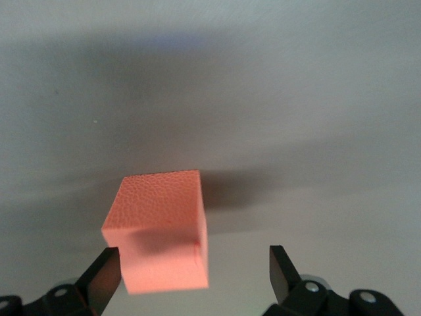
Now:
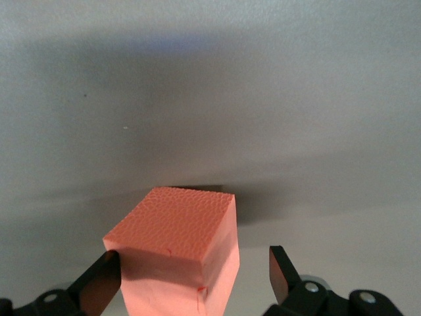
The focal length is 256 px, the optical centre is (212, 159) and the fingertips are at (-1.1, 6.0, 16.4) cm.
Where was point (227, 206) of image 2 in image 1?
[197, 180]
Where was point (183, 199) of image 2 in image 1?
[157, 182]
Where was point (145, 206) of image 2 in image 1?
[124, 195]
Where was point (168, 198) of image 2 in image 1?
[141, 184]
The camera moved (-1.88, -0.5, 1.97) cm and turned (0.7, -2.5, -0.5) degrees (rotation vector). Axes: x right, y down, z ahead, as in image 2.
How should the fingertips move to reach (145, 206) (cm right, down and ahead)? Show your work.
In image 1: (124, 195)
Lens distortion: small
Corrected for the turn = (124, 195) rotated by (-0.7, 2.5, 0.5) degrees = (136, 197)
Disparity in x = 136 - 145 = -9 px, too small to triangulate
Depth ≈ 16.5 cm
Right of the camera = (x - centre x) · depth / focal length = (145 - 212) · 16.5 / 256 = -4.3 cm
Down from the camera = (y - centre y) · depth / focal length = (206 - 159) · 16.5 / 256 = 3.0 cm
Offset = (right, down, depth) - fingertips = (-4.3, 3.0, 16.5) - (-1.1, 6.0, 16.4) = (-3.2, -3.0, 0.1) cm
If I closed now, would that point be between the fingertips? no
